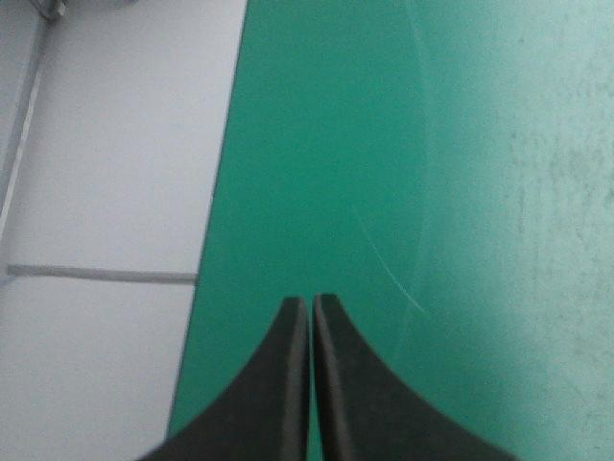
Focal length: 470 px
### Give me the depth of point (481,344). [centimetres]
Looks like 33.4 centimetres.

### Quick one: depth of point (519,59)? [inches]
Around 15.2 inches.

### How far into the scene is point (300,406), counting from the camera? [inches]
It's 3.1 inches away.

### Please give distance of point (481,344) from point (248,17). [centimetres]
That's roughly 39.5 centimetres.

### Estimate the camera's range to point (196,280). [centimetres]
44.5 centimetres.

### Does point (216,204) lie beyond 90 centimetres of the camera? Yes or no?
No

